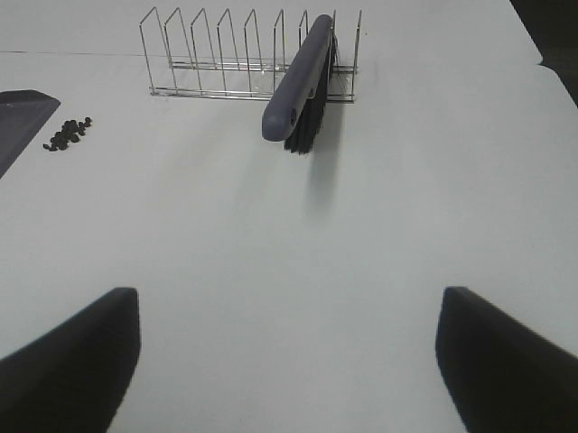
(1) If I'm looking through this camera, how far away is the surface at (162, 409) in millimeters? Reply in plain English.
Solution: Somewhere near 345 millimeters.
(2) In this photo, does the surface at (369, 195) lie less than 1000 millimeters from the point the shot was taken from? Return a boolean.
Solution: True
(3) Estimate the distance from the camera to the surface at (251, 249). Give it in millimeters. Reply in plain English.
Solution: Around 453 millimeters.
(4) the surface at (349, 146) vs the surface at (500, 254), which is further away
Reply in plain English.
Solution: The surface at (349, 146) is more distant.
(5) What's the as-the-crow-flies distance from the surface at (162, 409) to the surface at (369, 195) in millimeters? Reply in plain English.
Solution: Approximately 294 millimeters.
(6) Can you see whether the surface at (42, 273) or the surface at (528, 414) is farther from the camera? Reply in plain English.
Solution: The surface at (42, 273) is farther.
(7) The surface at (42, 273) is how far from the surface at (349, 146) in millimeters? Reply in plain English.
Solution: About 365 millimeters.
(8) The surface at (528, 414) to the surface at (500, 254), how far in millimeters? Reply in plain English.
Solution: Just about 393 millimeters.
